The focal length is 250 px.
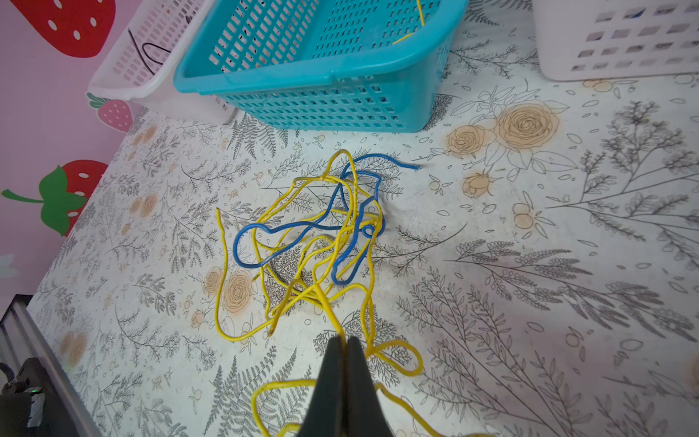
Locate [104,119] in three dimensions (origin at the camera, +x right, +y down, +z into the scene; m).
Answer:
(-0.546, -0.196, 0.553)

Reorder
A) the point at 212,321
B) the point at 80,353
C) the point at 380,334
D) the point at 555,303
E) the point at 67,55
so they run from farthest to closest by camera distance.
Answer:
1. the point at 67,55
2. the point at 80,353
3. the point at 212,321
4. the point at 380,334
5. the point at 555,303

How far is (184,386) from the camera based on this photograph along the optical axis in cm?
23.6

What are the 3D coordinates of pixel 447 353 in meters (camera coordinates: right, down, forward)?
(0.065, 0.084, 0.156)

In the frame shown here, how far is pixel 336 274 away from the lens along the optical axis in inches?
8.15

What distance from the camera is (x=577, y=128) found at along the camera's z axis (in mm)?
168

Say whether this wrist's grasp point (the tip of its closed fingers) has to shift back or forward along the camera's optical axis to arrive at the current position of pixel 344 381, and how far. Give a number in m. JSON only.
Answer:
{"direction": "back", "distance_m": 0.022}

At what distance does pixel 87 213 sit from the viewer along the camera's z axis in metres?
0.480

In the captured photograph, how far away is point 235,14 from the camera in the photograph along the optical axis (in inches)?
10.58

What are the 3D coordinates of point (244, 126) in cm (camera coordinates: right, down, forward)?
(-14.4, -11.5, 34.8)

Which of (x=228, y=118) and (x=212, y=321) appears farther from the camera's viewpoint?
(x=228, y=118)

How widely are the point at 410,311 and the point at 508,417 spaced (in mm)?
71

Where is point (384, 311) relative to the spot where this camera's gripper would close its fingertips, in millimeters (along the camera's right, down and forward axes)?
(30, 18, 87)

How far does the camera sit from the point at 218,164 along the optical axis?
1.126 ft

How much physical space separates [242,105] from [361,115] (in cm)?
13.0

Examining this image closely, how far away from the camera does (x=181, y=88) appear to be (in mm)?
221

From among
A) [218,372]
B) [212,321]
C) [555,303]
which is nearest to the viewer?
[555,303]

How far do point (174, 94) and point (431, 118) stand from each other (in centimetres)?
28.4

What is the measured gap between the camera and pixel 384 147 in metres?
0.232

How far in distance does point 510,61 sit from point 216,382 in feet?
1.211

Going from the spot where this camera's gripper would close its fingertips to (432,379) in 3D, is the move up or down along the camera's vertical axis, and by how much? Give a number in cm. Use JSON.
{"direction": "down", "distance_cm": 4.9}

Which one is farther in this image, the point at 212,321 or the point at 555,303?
the point at 212,321

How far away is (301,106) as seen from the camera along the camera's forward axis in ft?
0.713

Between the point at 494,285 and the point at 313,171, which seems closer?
the point at 494,285

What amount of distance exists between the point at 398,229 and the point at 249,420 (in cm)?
18.7

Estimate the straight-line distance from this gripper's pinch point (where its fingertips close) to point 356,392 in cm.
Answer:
2.9

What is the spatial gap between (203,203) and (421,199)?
0.282 m
